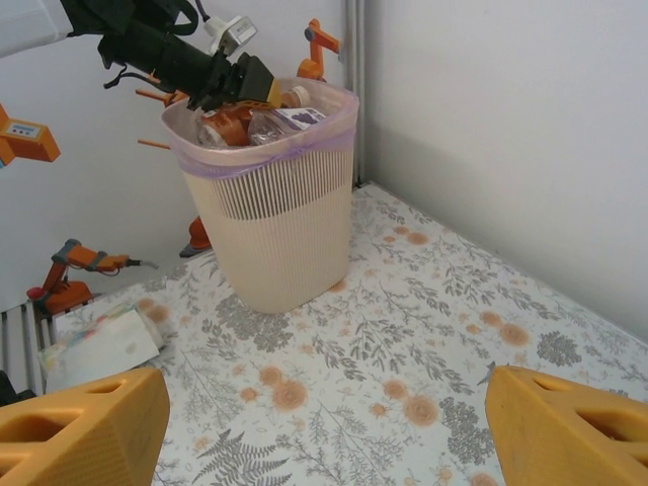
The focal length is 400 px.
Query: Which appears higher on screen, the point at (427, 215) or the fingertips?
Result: the point at (427, 215)
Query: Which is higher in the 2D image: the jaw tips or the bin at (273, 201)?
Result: the bin at (273, 201)
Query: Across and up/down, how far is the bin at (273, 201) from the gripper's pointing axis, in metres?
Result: 0.07 metres left; 0.11 metres down
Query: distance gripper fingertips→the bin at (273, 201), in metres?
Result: 0.43 metres
